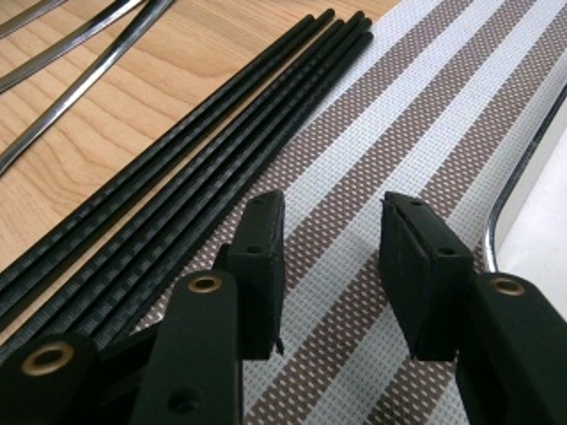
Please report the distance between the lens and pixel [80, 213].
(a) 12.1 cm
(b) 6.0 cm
a
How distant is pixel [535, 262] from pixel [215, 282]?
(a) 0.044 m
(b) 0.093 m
b
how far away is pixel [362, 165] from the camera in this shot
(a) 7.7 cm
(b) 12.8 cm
b
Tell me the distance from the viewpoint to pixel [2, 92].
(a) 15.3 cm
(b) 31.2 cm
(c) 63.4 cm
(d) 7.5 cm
a
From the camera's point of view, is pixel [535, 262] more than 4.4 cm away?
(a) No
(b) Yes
b
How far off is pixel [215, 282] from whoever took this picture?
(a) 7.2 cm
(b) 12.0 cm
a
